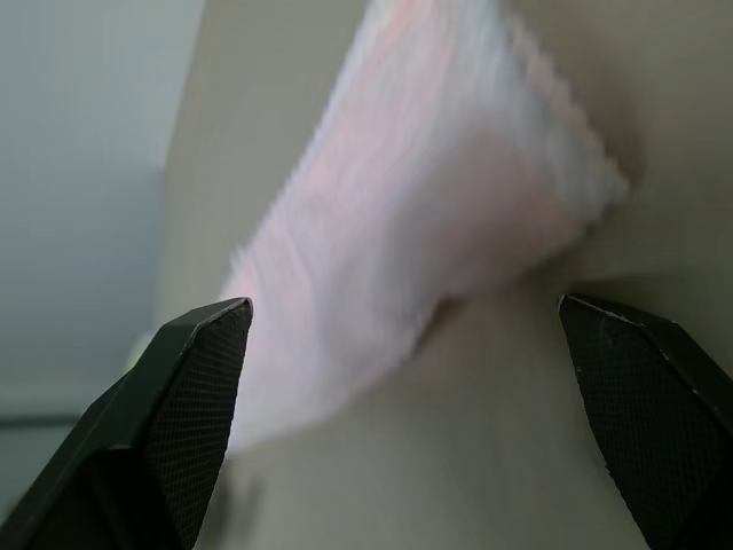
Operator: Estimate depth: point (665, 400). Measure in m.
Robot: Point (665, 400) lies at roughly 0.067 m from the camera.
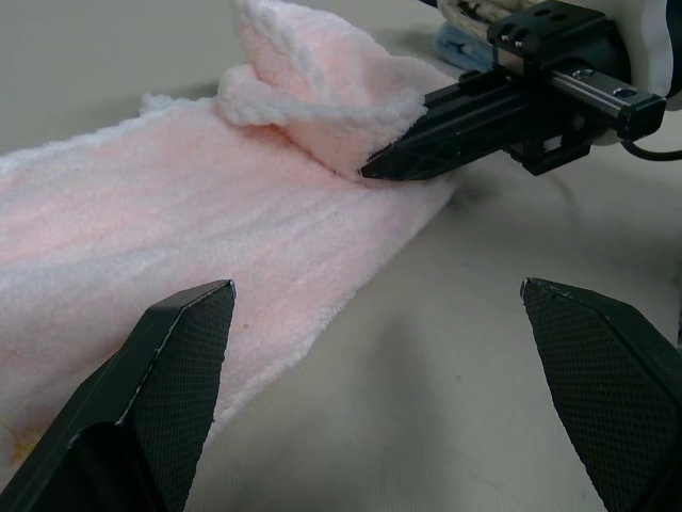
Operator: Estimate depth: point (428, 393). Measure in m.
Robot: Point (428, 393) lies at roughly 0.130 m from the camera.
